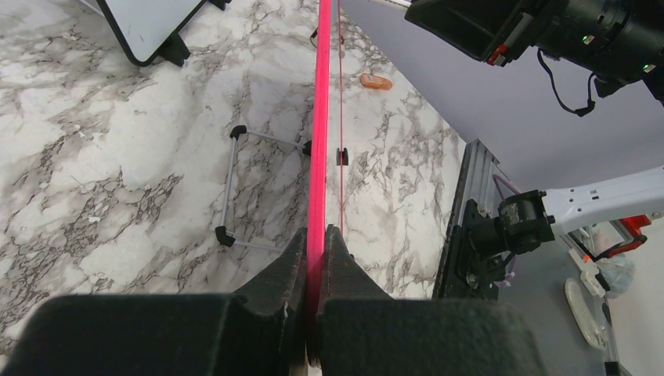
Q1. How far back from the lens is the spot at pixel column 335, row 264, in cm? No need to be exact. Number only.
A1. 10

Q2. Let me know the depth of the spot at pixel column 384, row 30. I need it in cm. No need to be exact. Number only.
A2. 76

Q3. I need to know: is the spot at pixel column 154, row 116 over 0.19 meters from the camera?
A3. yes

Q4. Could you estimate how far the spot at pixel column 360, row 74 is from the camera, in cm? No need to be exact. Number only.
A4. 66

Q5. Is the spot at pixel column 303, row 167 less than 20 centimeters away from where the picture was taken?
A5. no

